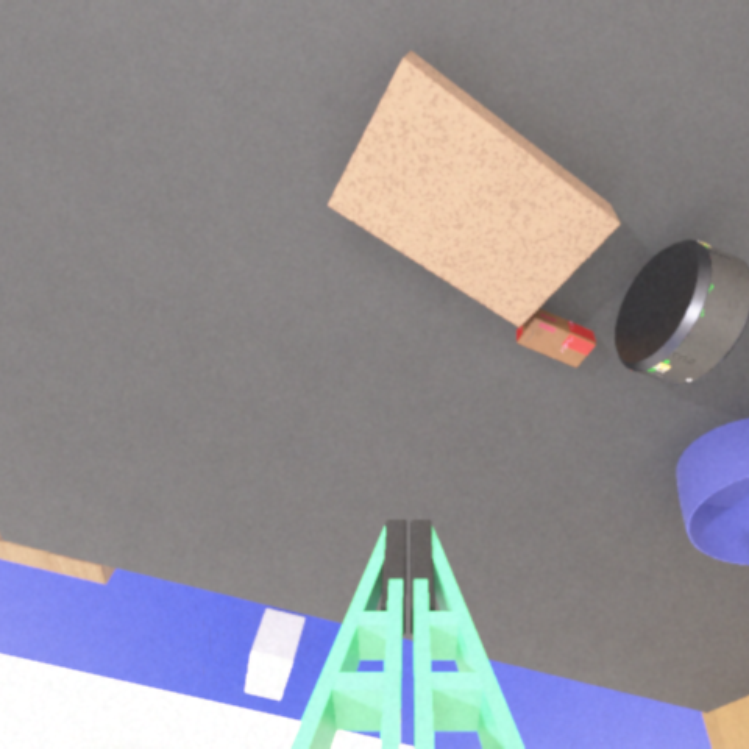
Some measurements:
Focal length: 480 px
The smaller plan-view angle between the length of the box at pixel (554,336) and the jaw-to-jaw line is 21°.
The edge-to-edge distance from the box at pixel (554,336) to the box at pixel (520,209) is 10 mm.
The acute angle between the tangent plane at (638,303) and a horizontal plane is 90°.
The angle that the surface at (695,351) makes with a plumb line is 90°.
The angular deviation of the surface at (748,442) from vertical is 8°.
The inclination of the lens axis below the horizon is 49°.
